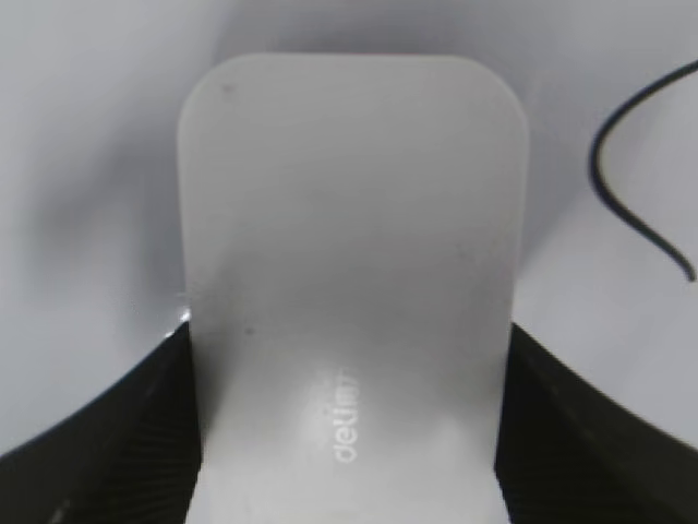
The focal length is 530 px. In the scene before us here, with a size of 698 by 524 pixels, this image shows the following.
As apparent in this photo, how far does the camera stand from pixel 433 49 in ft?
0.415

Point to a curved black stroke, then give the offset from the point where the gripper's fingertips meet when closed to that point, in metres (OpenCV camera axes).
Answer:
[597, 164], offset (0.065, -0.046, 0.019)

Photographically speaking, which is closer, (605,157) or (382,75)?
(382,75)

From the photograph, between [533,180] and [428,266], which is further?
[533,180]

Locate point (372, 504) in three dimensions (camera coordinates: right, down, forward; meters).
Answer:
(0.004, 0.053, 0.108)

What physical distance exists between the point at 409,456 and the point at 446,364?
0.021m

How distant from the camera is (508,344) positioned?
101mm

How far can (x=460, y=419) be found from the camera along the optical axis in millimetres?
104

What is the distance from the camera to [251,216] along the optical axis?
0.094 m

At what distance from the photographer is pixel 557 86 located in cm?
13.1

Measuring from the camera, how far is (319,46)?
0.413 feet

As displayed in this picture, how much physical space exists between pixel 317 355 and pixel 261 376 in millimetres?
12

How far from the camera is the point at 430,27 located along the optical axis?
12.5 centimetres

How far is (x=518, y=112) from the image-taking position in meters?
0.091

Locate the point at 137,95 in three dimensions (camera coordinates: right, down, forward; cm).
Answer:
(-5.0, -3.4, 12.6)

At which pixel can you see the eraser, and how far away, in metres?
[349, 251], 0.096 metres

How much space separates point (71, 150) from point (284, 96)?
0.223 ft

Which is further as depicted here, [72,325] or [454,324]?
[72,325]

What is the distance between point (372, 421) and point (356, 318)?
22 millimetres
